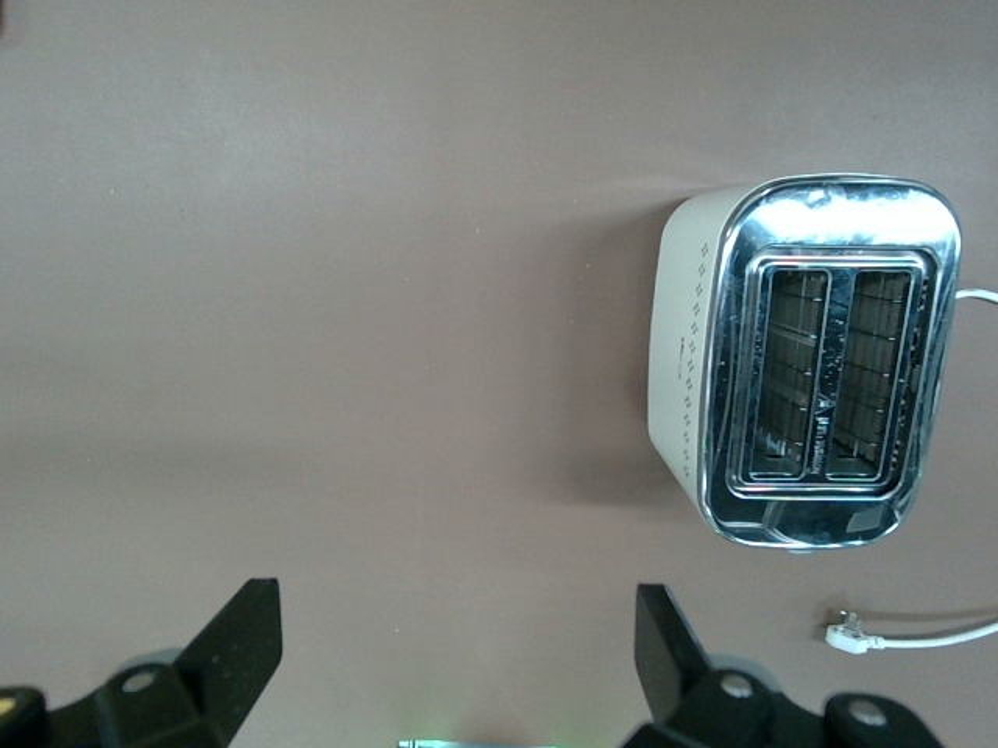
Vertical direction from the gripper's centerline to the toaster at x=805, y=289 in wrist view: up
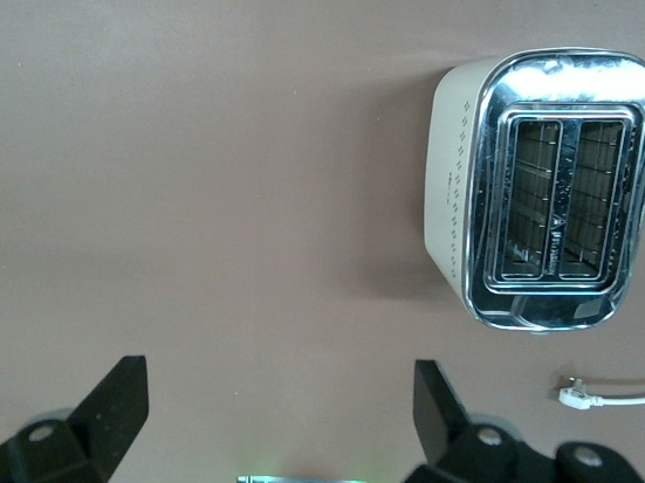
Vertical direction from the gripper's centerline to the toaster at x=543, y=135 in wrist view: up
